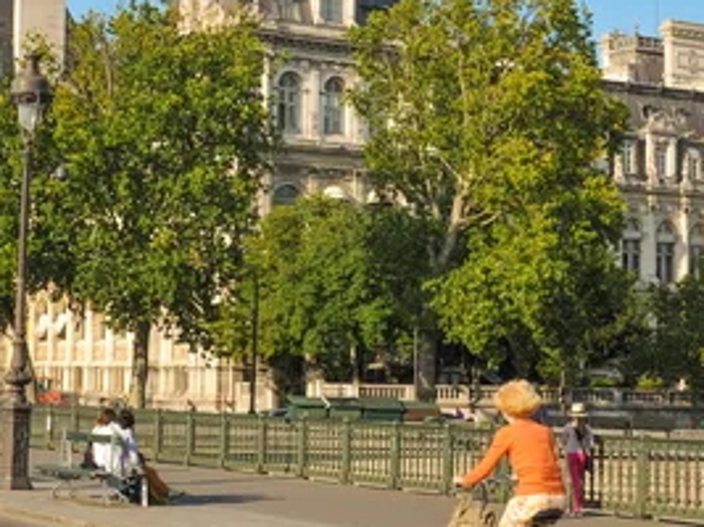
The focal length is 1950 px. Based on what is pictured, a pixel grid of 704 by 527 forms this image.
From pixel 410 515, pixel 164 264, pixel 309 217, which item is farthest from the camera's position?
pixel 309 217

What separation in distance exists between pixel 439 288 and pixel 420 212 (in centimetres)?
354

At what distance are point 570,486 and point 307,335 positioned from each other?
35.8 meters

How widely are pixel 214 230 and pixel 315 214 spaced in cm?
854

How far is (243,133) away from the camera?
5829cm

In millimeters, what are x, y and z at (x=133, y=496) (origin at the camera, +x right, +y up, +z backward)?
(-2977, -3173, -26609)

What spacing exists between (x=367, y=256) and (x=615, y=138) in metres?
8.82

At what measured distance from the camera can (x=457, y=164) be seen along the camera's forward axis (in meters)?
58.9

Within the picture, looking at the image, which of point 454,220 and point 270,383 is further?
point 270,383

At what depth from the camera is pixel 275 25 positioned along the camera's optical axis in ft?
242

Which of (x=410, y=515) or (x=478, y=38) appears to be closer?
(x=410, y=515)

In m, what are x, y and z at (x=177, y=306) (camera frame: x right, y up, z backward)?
(-5.07, -1.27, -56.83)

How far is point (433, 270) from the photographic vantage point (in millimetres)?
59118

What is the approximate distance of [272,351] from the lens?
64.7 meters

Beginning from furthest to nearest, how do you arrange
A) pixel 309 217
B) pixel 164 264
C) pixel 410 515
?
pixel 309 217, pixel 164 264, pixel 410 515

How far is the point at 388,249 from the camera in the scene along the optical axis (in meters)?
58.9

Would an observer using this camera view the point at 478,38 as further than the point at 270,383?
No

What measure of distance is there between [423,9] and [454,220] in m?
6.51

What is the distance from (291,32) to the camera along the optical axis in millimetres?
73855

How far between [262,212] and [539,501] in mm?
61588

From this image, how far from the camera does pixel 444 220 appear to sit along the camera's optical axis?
60.5 metres

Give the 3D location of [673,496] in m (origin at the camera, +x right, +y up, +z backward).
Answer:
(4.16, -3.02, -25.83)

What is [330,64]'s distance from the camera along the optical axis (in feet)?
247
